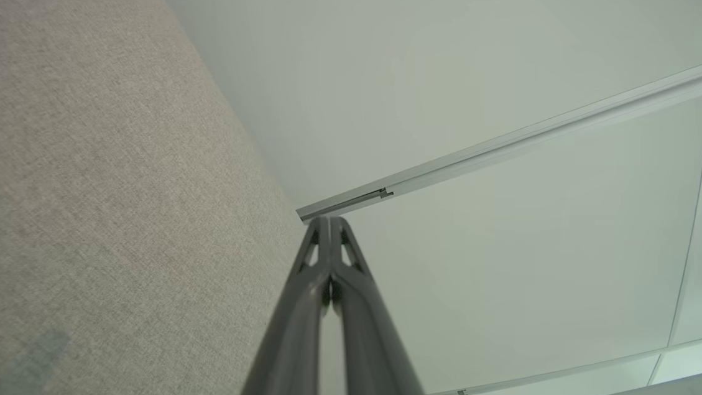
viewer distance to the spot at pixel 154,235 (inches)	7.7
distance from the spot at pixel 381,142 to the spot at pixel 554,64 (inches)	15.2
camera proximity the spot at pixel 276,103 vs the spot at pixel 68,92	spot at pixel 68,92
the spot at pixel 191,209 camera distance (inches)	9.3
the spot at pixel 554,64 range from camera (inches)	25.1
